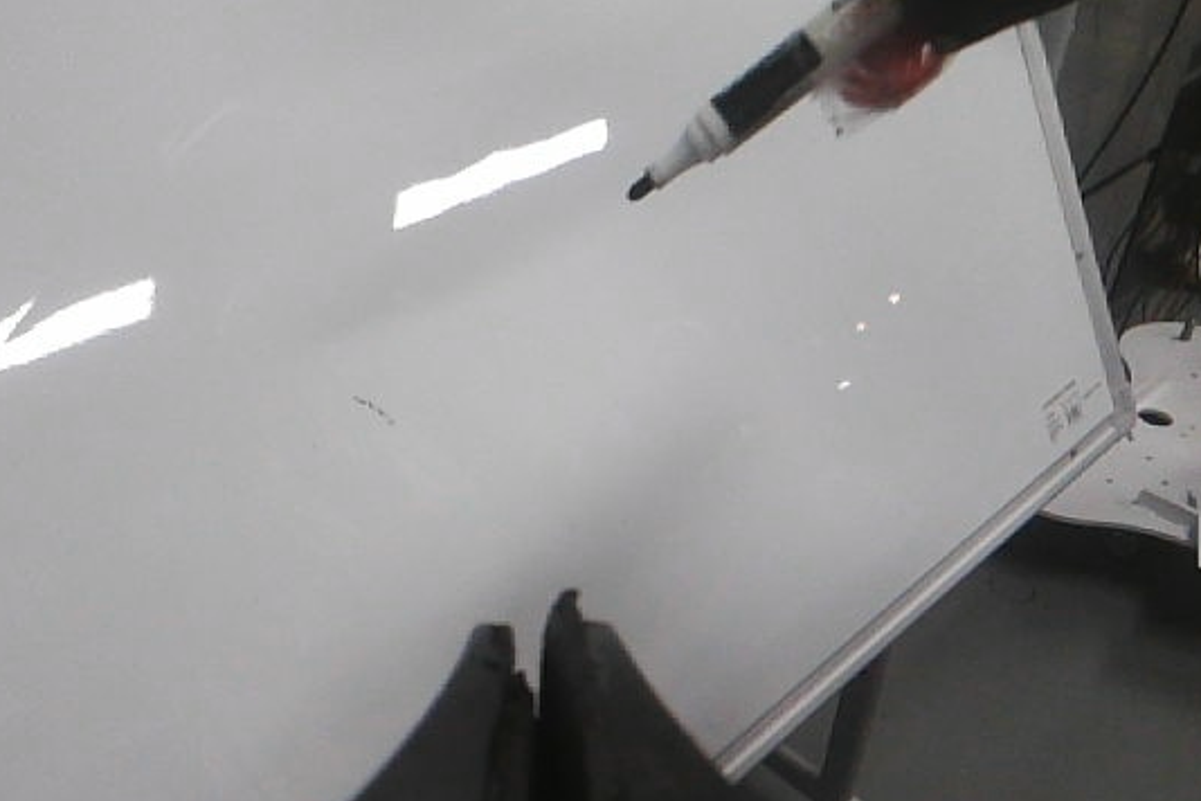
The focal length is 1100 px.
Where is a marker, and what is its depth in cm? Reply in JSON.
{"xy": [858, 16], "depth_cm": 27.5}
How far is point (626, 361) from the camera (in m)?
0.493
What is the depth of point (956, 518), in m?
0.637
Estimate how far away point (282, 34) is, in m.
0.402
